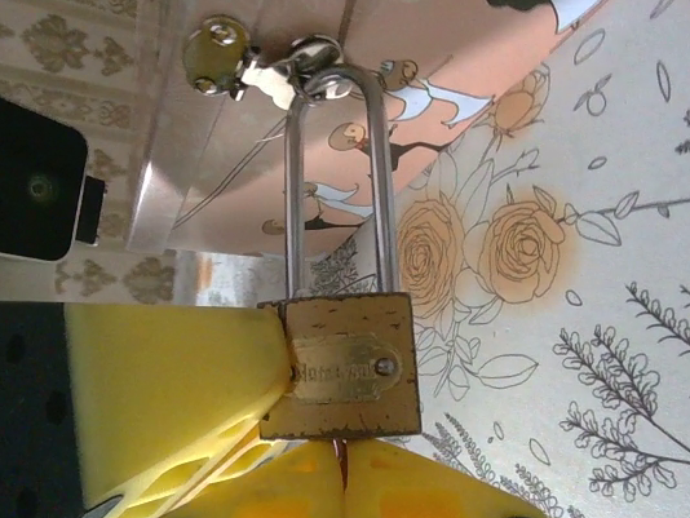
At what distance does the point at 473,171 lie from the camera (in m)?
0.147

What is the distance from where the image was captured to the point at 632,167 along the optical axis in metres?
0.103

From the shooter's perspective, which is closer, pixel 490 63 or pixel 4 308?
pixel 4 308

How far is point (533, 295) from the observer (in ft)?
0.404

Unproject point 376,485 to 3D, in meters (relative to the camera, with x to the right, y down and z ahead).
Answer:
(0.004, 0.032, 0.071)

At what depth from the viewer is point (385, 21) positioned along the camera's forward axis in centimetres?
10.7

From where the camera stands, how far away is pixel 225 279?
391 mm

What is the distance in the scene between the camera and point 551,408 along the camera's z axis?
0.377 feet

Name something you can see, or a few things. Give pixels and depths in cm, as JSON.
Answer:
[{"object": "key", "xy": [339, 448], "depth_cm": 8.4}, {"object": "small brass padlock", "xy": [343, 366], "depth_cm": 8.8}]

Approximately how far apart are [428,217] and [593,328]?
68 mm

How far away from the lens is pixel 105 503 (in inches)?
3.04

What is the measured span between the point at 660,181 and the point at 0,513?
132 millimetres

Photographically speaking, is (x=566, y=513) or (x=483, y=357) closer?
(x=566, y=513)

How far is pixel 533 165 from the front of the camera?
0.127 m

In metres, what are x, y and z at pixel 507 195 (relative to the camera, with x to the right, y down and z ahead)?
(0.043, -0.017, 0.134)

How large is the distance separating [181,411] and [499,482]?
0.287 ft

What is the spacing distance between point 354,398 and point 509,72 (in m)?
0.093

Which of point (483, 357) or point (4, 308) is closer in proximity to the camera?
point (4, 308)
